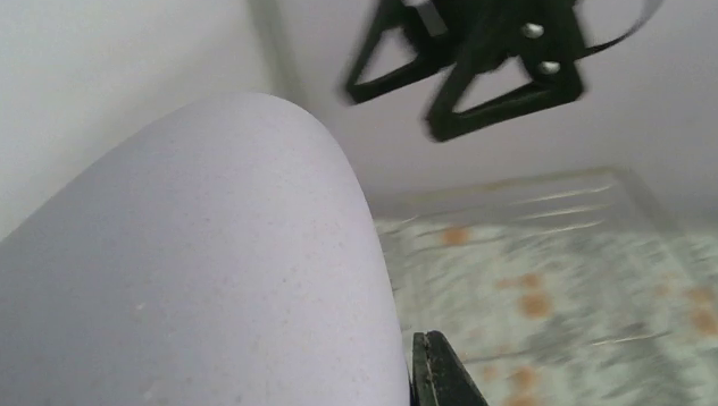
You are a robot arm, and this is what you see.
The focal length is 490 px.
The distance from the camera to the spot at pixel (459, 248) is 74 centimeters.
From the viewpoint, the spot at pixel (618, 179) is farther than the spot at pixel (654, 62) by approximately 12 centimeters.
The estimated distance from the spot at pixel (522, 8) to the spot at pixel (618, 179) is 61 centimeters.
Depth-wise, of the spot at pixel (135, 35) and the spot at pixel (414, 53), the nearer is the spot at pixel (414, 53).
